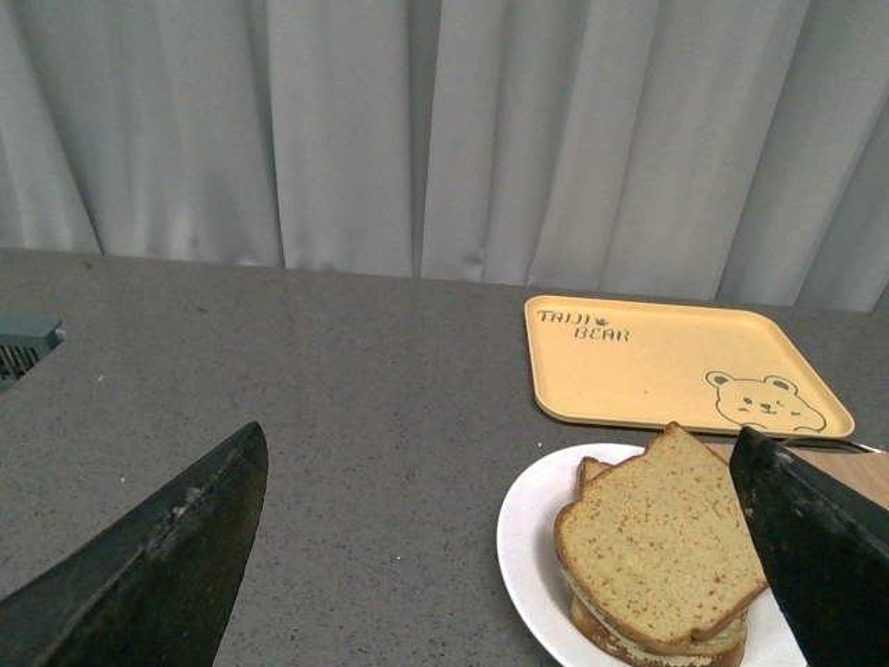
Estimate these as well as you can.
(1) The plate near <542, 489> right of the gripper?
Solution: yes
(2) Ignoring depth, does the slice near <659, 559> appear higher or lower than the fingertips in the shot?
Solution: In the shot, the slice near <659, 559> appears lower than the fingertips.
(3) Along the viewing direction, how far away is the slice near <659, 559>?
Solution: It's about 0.330 metres away.
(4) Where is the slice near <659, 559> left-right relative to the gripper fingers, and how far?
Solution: Looks like 0.119 metres to the right.
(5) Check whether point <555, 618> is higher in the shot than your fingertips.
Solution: No.
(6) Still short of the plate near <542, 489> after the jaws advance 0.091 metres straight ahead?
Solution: yes
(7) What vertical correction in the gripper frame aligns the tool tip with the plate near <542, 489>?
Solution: It's 0.237 metres down in the gripper's frame.
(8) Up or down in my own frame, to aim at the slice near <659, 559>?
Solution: Down.
